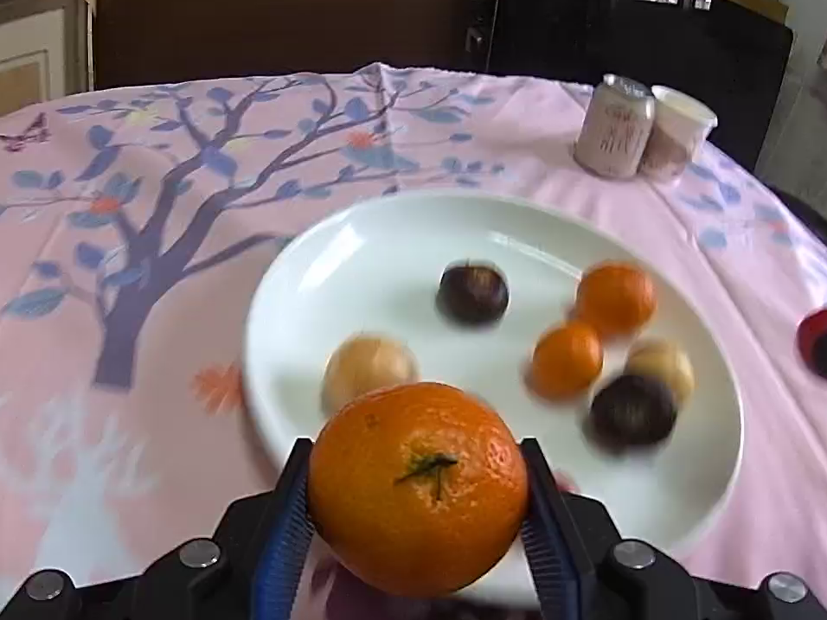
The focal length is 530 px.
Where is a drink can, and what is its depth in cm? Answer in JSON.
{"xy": [617, 129], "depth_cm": 44.1}
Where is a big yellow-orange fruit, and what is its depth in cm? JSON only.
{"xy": [414, 476], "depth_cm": 8.9}
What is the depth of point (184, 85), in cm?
50.9
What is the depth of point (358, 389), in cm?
21.9
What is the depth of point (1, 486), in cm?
18.1
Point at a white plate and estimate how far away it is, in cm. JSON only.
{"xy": [367, 270], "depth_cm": 30.4}
